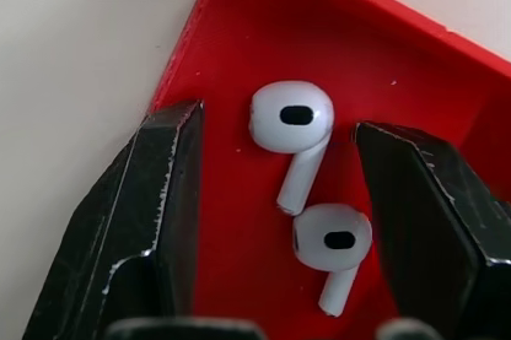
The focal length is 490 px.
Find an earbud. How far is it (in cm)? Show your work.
Location: (291, 122)
Edge pixels: (291, 81), (291, 214)
Size in pixels = 214 - 81 = 133 px
True size ~ 2.8 cm
Depth = focal length * true size / size in pixels = 490 * 2.8 / 133 = 10.3 cm
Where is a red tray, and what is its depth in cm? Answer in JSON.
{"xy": [276, 16], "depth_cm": 9.8}
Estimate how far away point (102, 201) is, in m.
0.07
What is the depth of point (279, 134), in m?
0.10
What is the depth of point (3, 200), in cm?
9.9
